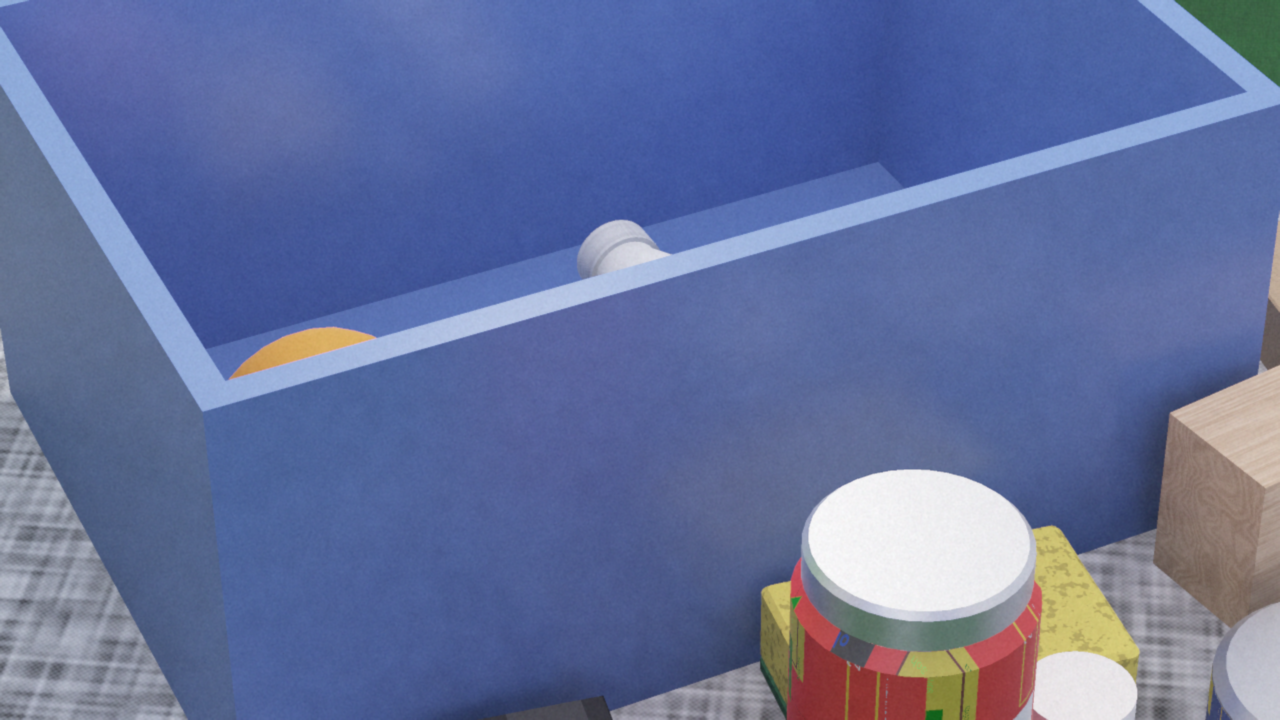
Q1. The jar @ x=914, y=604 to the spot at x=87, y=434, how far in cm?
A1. ~34.4 cm.

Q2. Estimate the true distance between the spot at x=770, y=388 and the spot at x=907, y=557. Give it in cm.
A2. ~13.8 cm.

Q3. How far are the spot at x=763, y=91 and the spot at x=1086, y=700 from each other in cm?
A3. ~37.4 cm.

